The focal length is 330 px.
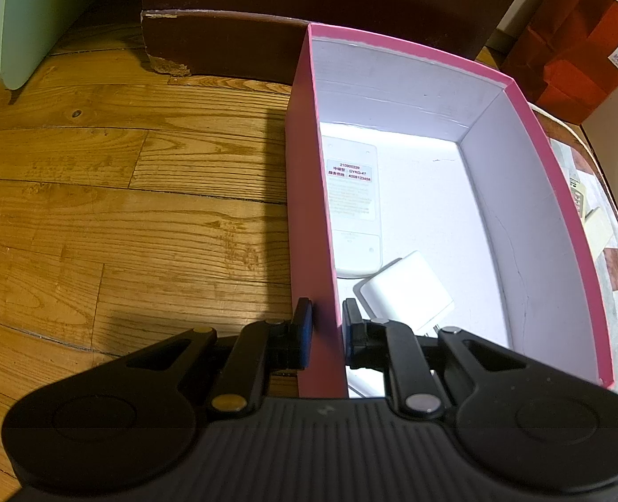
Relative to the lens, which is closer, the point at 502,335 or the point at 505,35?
the point at 502,335

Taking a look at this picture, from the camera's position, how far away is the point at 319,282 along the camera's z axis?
0.160 metres

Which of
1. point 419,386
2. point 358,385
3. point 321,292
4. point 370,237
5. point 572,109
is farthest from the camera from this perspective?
point 572,109

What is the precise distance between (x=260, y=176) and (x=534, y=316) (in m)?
0.267

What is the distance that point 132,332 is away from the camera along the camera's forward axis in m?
0.212

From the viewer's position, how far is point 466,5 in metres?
0.216

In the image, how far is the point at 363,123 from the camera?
30.2cm

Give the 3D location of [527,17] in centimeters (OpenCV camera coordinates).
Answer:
(39.2, -41.5, 38.5)

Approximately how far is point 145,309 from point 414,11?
0.339 metres

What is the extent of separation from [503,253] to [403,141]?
0.489ft

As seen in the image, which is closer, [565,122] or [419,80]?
[419,80]

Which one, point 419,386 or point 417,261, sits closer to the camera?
point 419,386

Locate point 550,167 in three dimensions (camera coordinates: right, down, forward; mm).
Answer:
(199, -66, 213)

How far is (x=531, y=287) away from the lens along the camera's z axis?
238 mm

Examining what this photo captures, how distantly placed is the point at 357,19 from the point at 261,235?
0.216 metres

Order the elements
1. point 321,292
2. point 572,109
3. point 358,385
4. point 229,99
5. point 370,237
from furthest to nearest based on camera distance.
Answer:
point 572,109
point 229,99
point 370,237
point 358,385
point 321,292

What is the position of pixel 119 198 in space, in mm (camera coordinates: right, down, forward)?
(-160, -42, 245)

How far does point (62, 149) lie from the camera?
0.248 metres

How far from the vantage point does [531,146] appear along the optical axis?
23.1 centimetres

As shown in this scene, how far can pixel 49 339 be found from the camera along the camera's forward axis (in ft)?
0.629

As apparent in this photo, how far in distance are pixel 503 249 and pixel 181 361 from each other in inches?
11.58

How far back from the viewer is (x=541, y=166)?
22.3 centimetres

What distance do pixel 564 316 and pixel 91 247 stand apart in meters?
0.378
